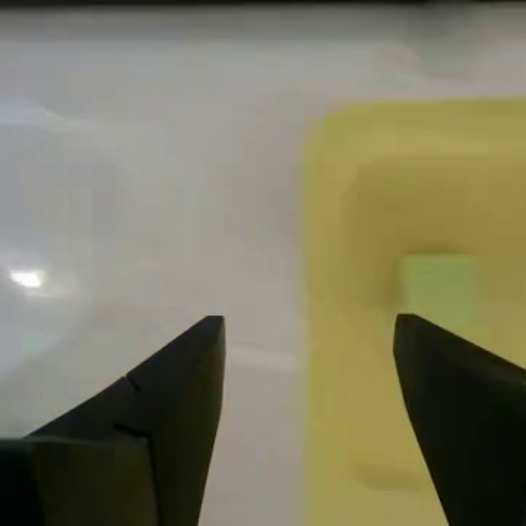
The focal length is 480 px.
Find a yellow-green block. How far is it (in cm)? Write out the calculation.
Pixel: (436, 275)
Endpoints: (402, 292), (477, 292)
Size in the image = 477 − 402 = 75 px
True size ≈ 3.0 cm
Distance = focal length × true size ÷ size in the image = 480 × 3.0 ÷ 75 = 19.2 cm
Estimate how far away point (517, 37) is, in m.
0.21
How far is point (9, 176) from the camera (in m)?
0.29
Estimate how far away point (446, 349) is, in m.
0.09
